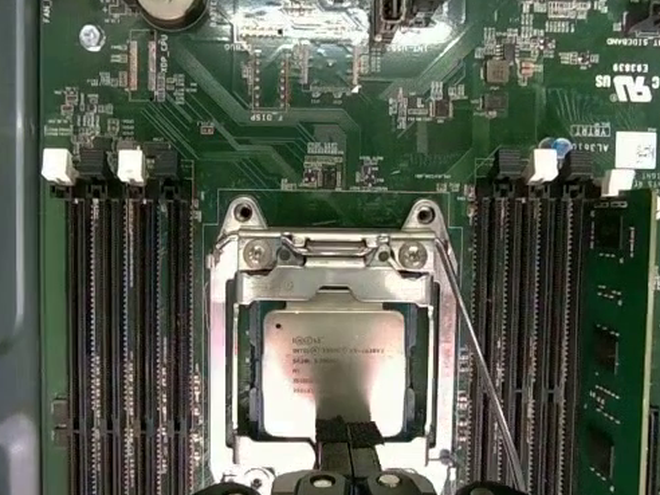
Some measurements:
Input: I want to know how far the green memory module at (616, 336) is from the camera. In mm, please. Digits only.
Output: 148
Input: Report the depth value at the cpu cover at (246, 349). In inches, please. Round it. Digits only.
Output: 6
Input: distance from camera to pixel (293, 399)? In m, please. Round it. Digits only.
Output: 0.16
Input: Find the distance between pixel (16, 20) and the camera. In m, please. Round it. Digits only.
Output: 0.15
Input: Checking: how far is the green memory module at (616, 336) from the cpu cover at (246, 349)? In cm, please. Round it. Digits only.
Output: 11
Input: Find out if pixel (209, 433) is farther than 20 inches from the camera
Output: no
